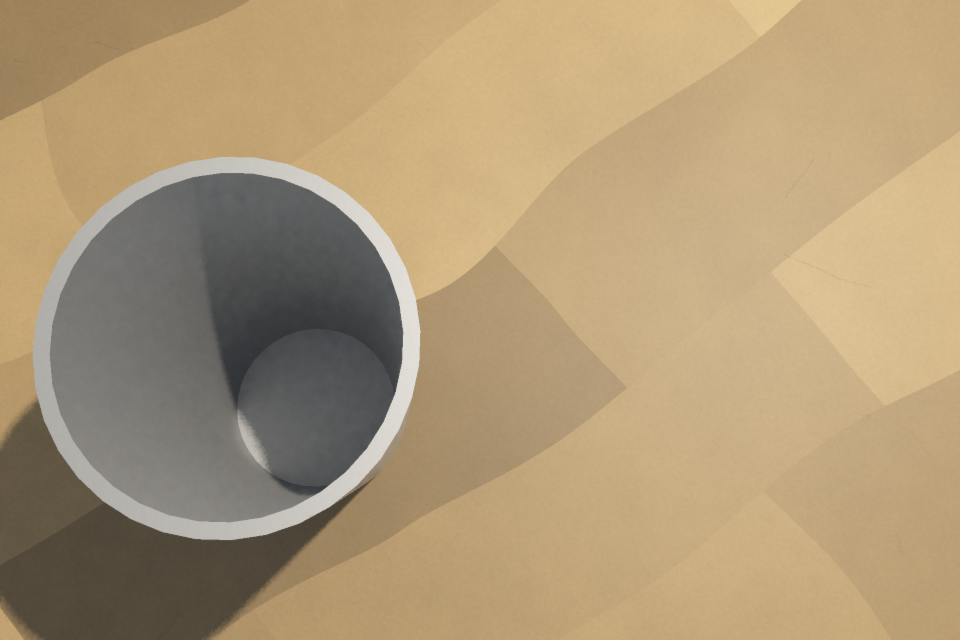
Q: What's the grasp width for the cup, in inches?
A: About 2.7 inches
